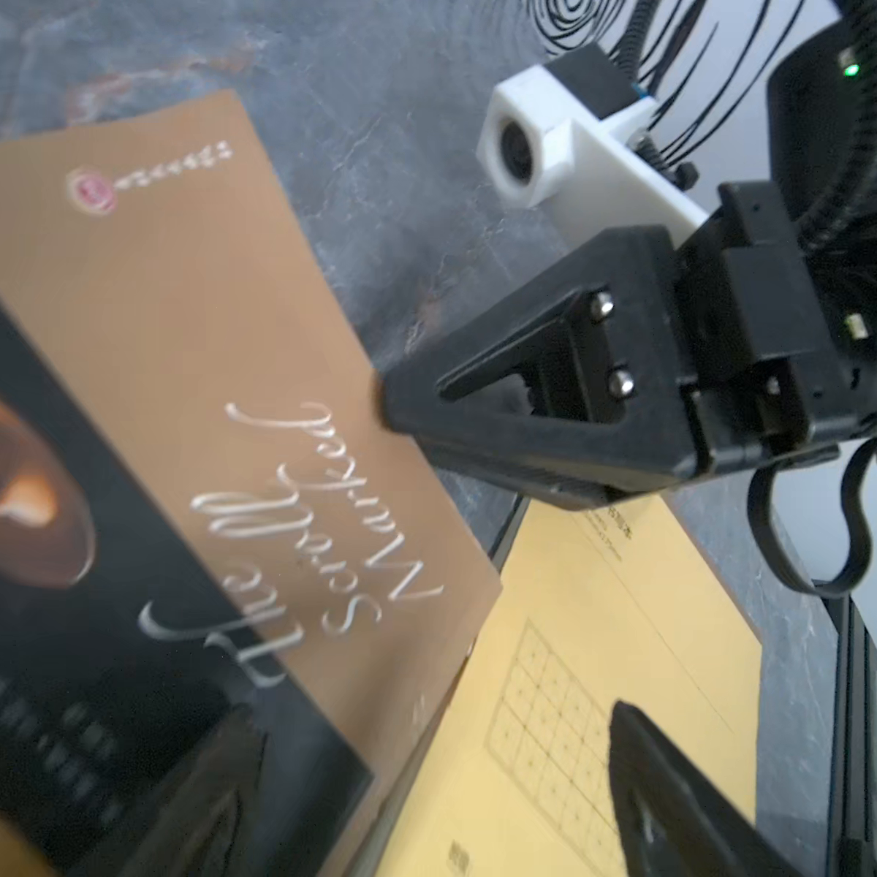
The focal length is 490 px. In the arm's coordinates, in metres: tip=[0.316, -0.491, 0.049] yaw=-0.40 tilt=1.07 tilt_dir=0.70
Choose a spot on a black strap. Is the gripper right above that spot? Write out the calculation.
Black strap: at (861, 537)
Spot straight below the gripper: (358, 715)
Error right in the image: about 0.160 m
Error up in the image: about 0.050 m
Image right, in the arm's axes = (cos(yaw), sin(yaw)) = (cos(-0.40), sin(-0.40)) = (0.921, -0.389)
Image up, in the arm's axes = (-sin(yaw), cos(yaw)) = (0.389, 0.921)
Move = error right * image right + error up * image up = 0.160 * (0.921, -0.389) + 0.050 * (0.389, 0.921) = (0.167, -0.016) m
New position = tip + move = (0.316, -0.491) + (0.167, -0.016) = (0.483, -0.507) m
Distance to move = sqrt(0.167^2 + (-0.016)^2) = 0.168 m
Lined up (within 0.02 m)? 0.168 >= 0.02, so no
